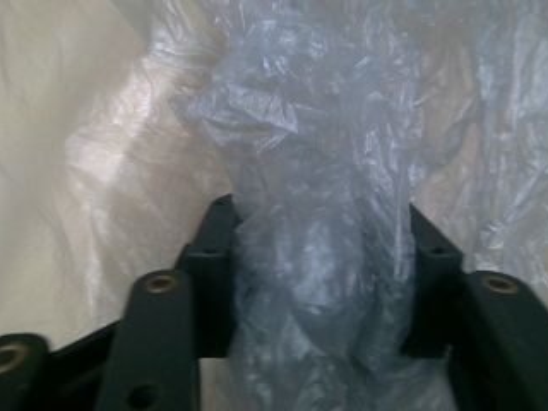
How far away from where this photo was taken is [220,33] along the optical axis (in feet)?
0.49

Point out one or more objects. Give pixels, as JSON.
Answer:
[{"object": "film", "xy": [317, 257]}]

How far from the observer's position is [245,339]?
85mm

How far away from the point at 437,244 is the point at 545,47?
0.14 m

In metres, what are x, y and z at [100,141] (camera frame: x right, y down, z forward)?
(-0.063, -0.023, 0.135)

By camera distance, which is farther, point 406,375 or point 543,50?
point 543,50

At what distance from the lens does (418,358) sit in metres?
0.08

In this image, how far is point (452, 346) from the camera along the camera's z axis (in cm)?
7.7

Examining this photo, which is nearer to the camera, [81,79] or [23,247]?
[23,247]

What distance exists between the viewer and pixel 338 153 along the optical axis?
0.10 meters

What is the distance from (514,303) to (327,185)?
46 mm

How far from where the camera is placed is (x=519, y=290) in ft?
0.22

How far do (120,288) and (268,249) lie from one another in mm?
54

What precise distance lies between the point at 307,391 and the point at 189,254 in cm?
4.0

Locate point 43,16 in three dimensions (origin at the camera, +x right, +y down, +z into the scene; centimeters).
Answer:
(-8.9, -7.3, 14.3)

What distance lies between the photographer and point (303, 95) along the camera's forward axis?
0.11 metres

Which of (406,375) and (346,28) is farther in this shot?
(346,28)

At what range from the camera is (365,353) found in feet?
0.28
